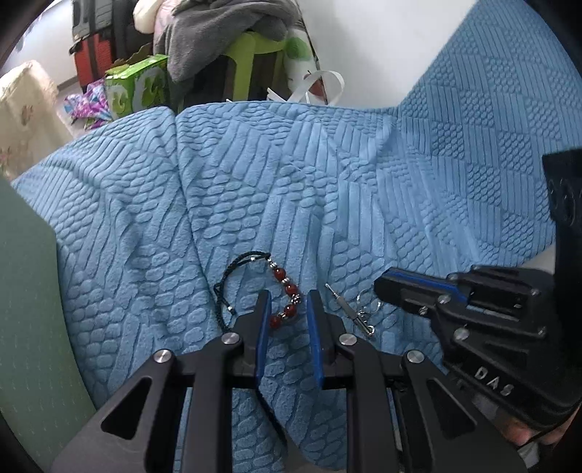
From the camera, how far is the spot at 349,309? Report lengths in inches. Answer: Around 5.6 in
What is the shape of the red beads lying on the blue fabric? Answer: The red beads are rounded.
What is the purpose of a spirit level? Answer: A spirit level is used to check whether a surface is horizontal or vertical.
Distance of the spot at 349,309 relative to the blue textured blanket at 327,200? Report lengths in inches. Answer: Around 3.5 in
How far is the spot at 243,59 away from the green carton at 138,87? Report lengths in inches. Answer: Around 11.4 in
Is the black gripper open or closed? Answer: The gripper is open, with a gap between its two fingers.
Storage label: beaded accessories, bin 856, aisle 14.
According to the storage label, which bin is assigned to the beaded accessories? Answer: Bin 856
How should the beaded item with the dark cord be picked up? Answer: Gently, without pulling the cord
